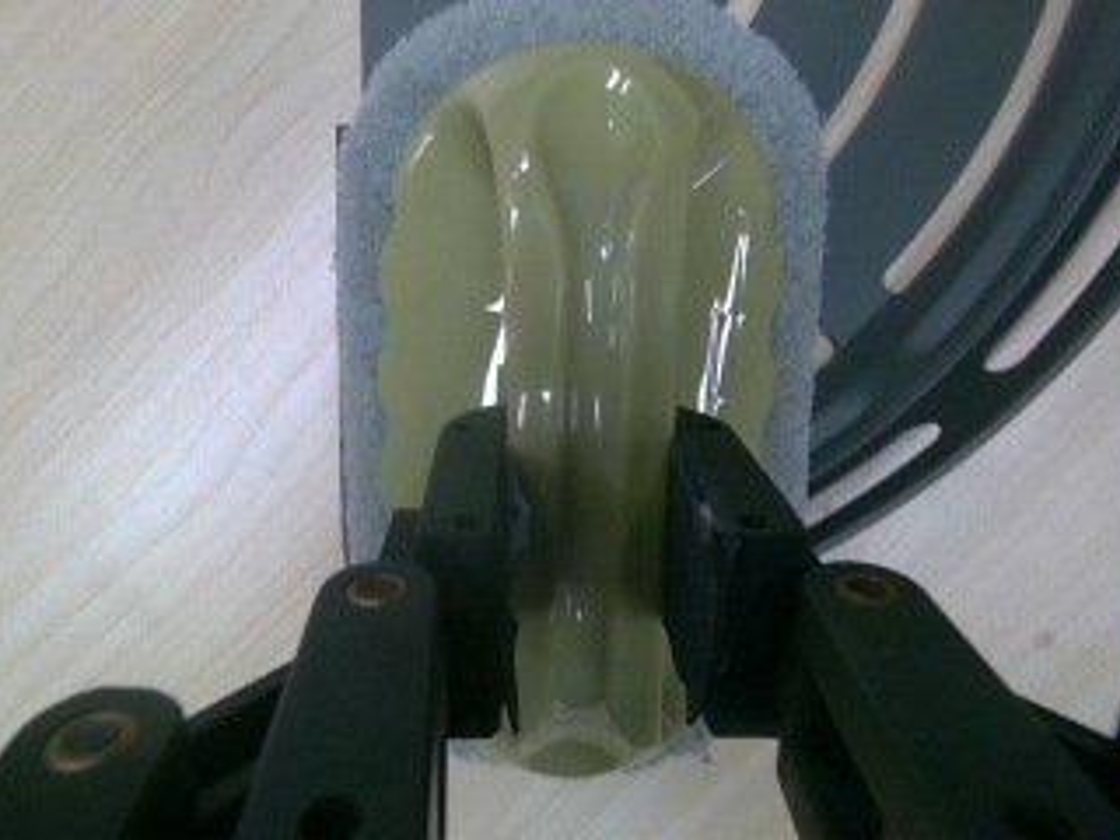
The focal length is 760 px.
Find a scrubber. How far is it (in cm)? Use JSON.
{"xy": [582, 180], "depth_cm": 9.0}
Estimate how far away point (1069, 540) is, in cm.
23.1
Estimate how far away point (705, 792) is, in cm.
23.8
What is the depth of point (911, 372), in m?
0.216
